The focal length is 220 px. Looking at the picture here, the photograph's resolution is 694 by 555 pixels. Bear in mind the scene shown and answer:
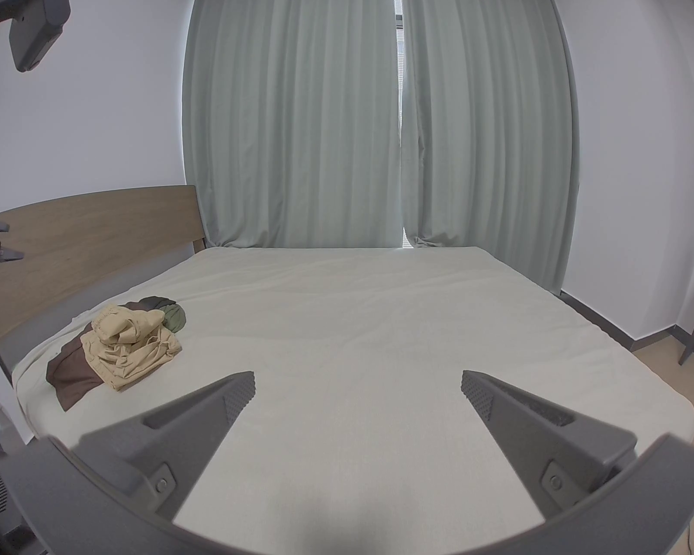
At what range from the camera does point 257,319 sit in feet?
2.19

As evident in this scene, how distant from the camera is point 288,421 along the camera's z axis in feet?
1.17

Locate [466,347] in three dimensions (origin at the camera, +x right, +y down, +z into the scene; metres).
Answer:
(0.294, 0.177, 0.502)

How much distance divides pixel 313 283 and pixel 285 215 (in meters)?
0.73

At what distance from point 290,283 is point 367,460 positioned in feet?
2.39

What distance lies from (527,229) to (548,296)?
2.736ft

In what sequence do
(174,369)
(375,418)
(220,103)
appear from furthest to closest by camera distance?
(220,103)
(174,369)
(375,418)

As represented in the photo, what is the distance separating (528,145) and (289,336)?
174.4 centimetres

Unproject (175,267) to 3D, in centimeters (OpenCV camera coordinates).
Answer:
(-99.7, -4.1, 112.4)

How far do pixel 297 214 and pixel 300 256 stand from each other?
33.4 cm

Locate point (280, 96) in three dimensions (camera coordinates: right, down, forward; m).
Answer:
(-0.438, -1.131, 1.128)

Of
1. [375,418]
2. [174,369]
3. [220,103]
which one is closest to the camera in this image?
[375,418]

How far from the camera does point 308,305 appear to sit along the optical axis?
29.42 inches

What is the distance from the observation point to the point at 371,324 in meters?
0.63

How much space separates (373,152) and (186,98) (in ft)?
4.59

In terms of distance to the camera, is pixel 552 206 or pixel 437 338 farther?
pixel 552 206

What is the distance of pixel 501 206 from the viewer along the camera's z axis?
1.26 metres

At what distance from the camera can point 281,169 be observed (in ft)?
4.41

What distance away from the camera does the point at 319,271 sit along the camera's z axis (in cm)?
105.6

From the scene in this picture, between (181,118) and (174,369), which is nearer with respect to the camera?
(174,369)

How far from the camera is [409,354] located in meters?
0.50

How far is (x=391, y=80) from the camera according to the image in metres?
1.04

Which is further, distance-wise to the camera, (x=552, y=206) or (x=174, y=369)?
(x=552, y=206)
